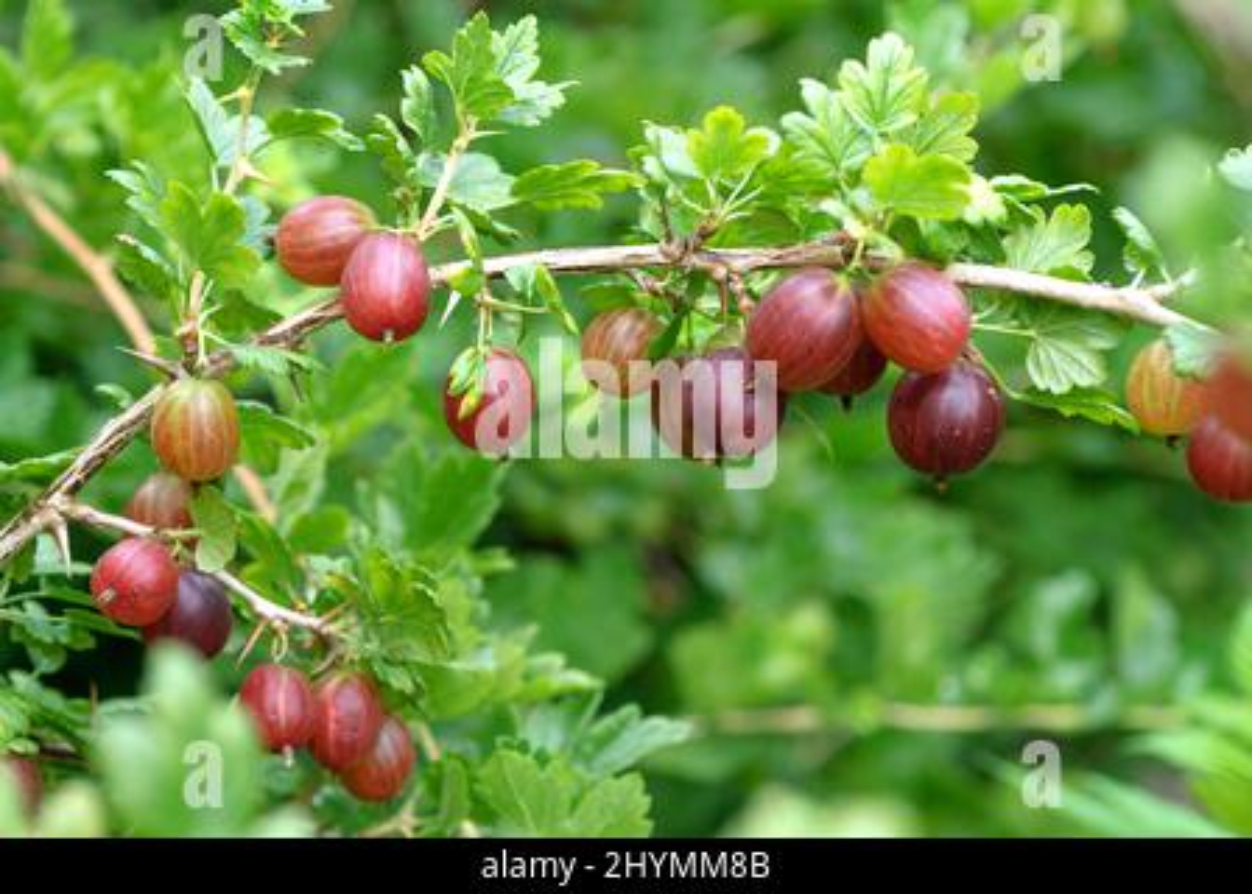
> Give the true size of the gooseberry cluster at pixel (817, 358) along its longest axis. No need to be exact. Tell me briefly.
Around 0.07 m long.
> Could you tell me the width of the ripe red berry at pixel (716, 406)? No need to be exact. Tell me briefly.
0.02 m wide.
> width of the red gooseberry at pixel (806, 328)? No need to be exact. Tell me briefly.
I'd put it at 0.02 m.
